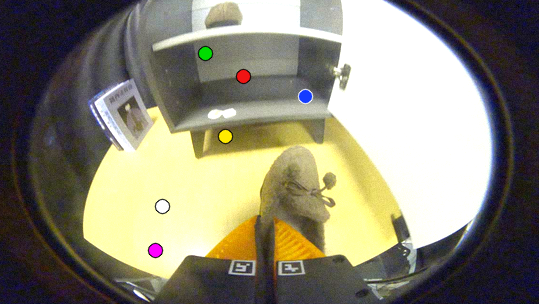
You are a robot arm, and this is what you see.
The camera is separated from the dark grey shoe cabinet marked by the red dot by 50.3 cm.
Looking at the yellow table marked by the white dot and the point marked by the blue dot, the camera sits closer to the yellow table marked by the white dot.
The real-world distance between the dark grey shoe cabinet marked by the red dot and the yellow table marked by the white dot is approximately 52.6 cm.
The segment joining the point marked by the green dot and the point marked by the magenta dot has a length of 65.9 cm.
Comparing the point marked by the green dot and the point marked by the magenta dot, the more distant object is the point marked by the green dot.
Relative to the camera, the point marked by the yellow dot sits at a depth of 43.1 cm.
